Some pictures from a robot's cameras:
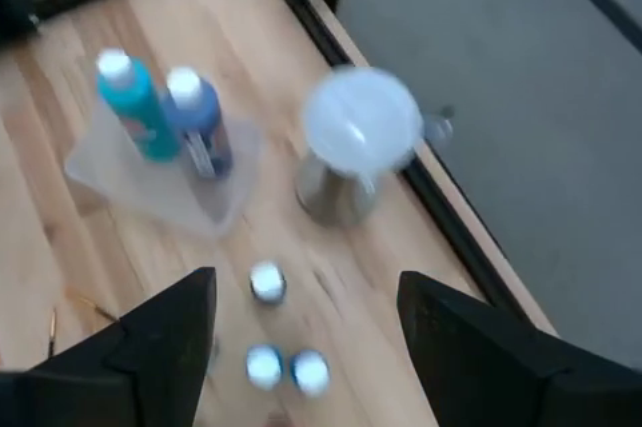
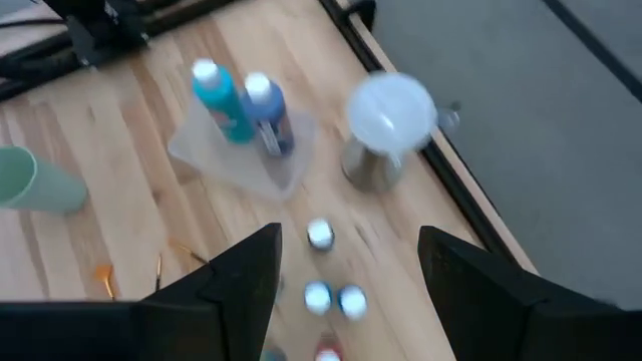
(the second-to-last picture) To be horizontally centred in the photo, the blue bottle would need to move right.
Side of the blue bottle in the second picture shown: left.
